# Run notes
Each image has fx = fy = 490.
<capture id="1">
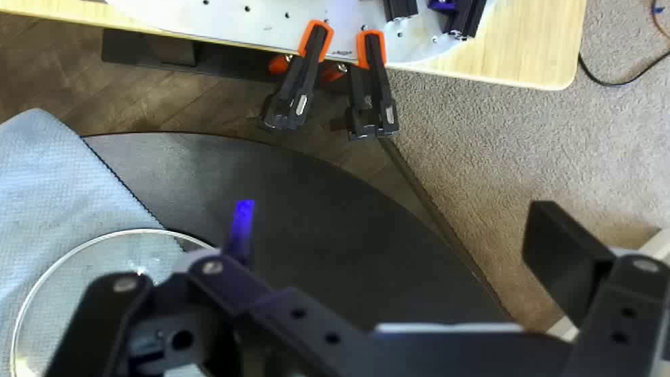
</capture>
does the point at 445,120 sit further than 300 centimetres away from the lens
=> no
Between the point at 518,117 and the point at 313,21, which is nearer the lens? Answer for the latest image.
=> the point at 313,21
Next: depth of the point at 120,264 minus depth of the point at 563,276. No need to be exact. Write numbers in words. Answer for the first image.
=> thirty-nine centimetres
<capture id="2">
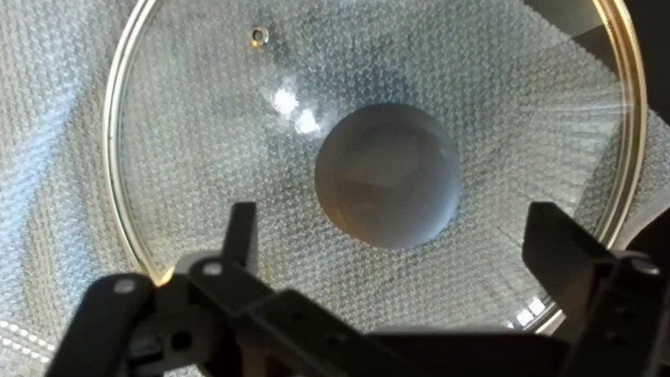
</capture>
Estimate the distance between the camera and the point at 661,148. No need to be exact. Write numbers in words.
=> twenty-six centimetres
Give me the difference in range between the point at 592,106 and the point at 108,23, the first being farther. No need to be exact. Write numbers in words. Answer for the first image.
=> ninety-five centimetres
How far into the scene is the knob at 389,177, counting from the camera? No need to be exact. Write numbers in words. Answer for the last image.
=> twenty centimetres
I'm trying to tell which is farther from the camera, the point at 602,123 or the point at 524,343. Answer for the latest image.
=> the point at 602,123
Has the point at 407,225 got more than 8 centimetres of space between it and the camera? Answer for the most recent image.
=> yes
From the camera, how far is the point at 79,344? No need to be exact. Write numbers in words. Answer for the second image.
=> nine centimetres
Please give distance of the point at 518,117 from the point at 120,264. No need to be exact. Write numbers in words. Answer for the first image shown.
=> one hundred twenty centimetres
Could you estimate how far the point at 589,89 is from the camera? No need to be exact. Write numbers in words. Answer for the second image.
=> twenty-five centimetres
